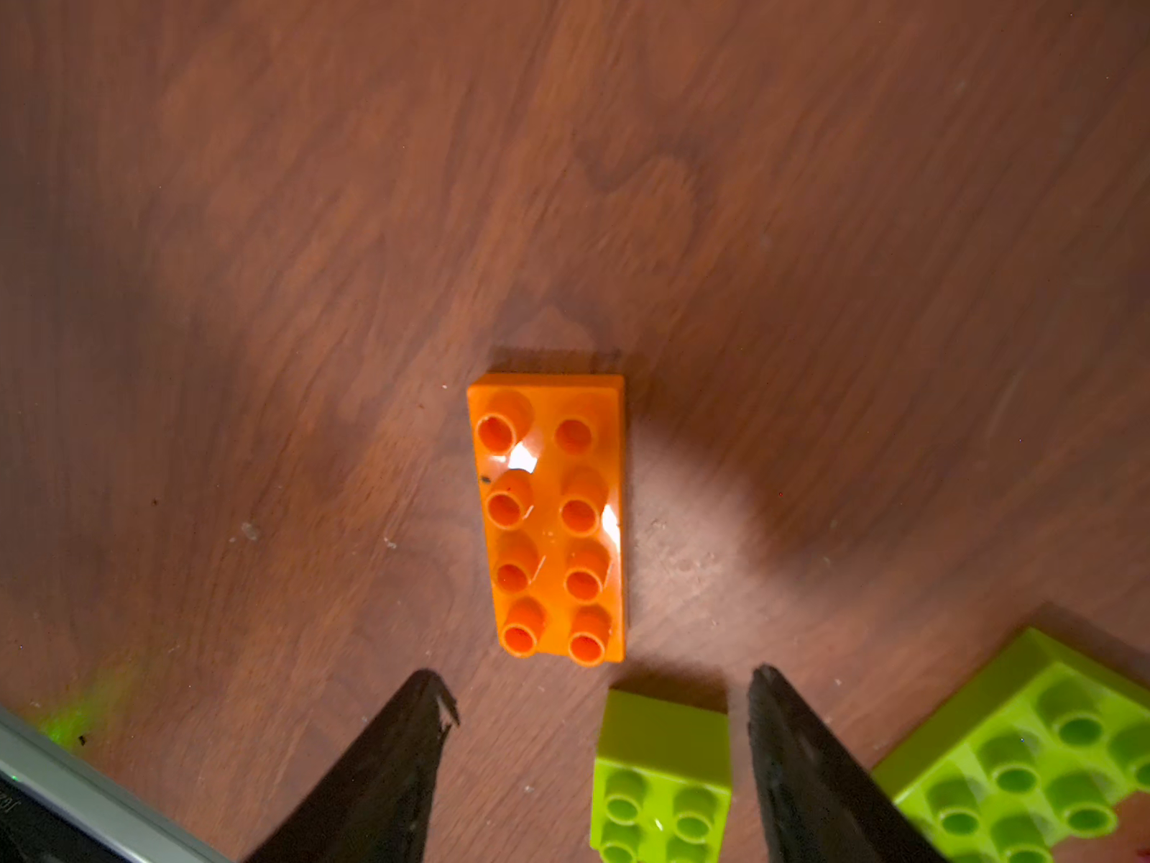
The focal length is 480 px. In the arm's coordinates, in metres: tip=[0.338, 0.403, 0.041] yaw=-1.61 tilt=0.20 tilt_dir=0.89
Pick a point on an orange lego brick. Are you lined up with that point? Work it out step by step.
Orange lego brick: pixel (547, 421)
Where the gripper would land: (618, 636)
Offset right in the image ≈ -0.015 m
Offset up in the image ≈ 0.048 m
Image right, in the arm's axes = (cos(yaw), sin(yaw)) = (cos(-1.61), sin(-1.61)) = (-0.039, -0.999)
Image up, in the arm's axes = (-sin(yaw), cos(yaw)) = (0.999, -0.039)
Move = offset right × image right + offset up × image up = -0.015 × (-0.039, -0.999) + 0.048 × (0.999, -0.039) = (0.049, 0.013) m
Target = tip + move = (0.338, 0.403) + (0.049, 0.013) = (0.387, 0.416) m
Distance to move = √(0.049² + 0.013²) = 0.051 m
Lined up (within 0.02 m)? 0.051 ≥ 0.02, so no
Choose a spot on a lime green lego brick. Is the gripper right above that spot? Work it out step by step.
Lime green lego brick: pixel (1050, 738)
Where the gripper would land: (618, 636)
Offset right in the image ≈ 0.089 m
Offset up in the image ≈ -0.010 m
Image right, in the arm's axes = (cos(yaw), sin(yaw)) = (cos(-1.61), sin(-1.61)) = (-0.039, -0.999)
Image up, in the arm's axes = (-sin(yaw), cos(yaw)) = (0.999, -0.039)
Move = offset right × image right + offset up × image up = 0.089 × (-0.039, -0.999) + (-0.010) × (0.999, -0.039) = (-0.013, -0.089) m
Target = tip + move = (0.338, 0.403) + (-0.013, -0.089) = (0.325, 0.314) m
Distance to move = √((-0.013)² + (-0.089)²) = 0.090 m
Lined up (within 0.02 m)? 0.090 ≥ 0.02, so no
